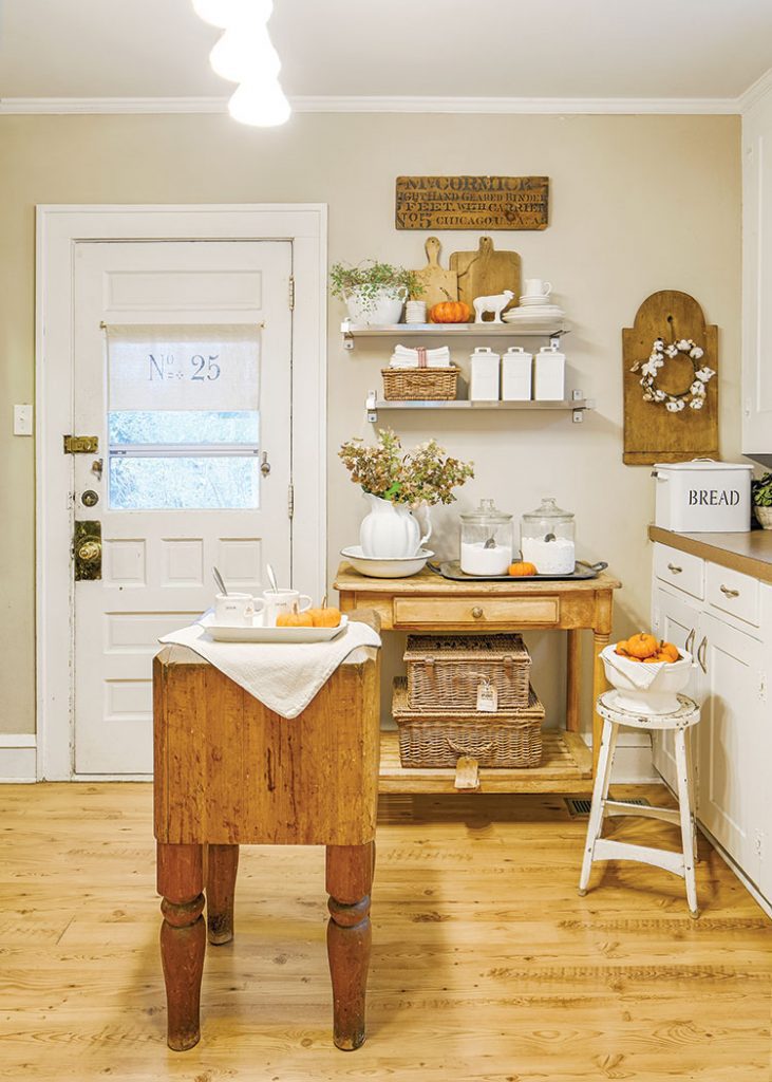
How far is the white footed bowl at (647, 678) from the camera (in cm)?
256.1
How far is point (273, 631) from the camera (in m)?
1.908
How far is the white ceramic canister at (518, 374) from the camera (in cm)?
332.4
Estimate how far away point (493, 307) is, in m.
3.340
